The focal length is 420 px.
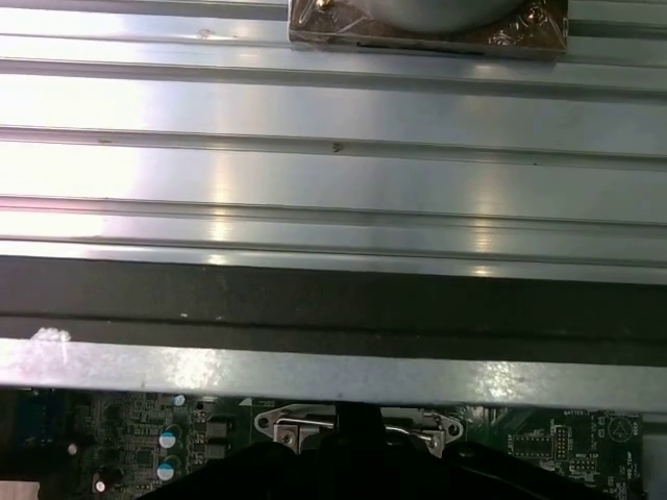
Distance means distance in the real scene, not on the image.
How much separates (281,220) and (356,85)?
90 millimetres

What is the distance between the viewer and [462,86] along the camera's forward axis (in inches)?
9.54

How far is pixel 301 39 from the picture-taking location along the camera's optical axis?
236 millimetres

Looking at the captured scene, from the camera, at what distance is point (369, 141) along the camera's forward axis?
0.241 meters

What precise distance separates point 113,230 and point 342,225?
13.1 centimetres

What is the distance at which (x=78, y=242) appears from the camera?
235 mm

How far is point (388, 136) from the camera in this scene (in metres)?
0.240

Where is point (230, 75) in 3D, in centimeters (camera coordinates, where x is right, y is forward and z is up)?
(-5.9, 24.2, 10.5)

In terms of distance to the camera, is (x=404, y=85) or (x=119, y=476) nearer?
(x=119, y=476)

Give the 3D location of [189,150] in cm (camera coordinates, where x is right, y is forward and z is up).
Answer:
(-8.2, 23.9, 6.0)

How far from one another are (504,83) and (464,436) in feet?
0.649

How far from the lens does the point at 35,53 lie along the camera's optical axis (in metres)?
0.238

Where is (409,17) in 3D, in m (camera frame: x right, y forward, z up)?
(0.043, 0.226, 0.131)

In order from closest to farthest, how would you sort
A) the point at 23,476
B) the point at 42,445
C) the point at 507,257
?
the point at 23,476 → the point at 42,445 → the point at 507,257

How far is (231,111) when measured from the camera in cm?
24.0

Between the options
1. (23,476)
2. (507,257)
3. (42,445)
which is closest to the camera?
(23,476)

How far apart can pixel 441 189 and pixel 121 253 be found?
7.33 inches

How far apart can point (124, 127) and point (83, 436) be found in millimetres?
167

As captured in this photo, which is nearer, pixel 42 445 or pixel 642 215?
pixel 42 445

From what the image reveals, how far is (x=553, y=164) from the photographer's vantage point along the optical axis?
0.242 metres

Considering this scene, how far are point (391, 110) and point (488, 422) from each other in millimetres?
177

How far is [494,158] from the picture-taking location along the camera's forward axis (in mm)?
241
